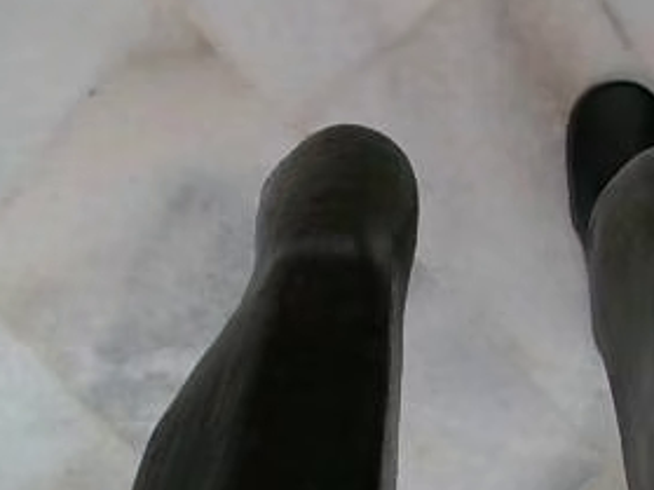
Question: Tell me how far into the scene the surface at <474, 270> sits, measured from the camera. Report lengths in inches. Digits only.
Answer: 25.3

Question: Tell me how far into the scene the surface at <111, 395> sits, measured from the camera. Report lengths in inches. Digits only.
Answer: 27.9

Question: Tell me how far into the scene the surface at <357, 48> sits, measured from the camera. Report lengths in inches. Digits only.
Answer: 24.5

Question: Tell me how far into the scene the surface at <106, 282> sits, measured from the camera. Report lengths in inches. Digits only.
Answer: 27.1

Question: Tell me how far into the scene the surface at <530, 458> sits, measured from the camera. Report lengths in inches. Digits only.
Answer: 26.3

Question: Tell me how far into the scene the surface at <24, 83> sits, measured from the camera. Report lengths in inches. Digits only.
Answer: 26.3

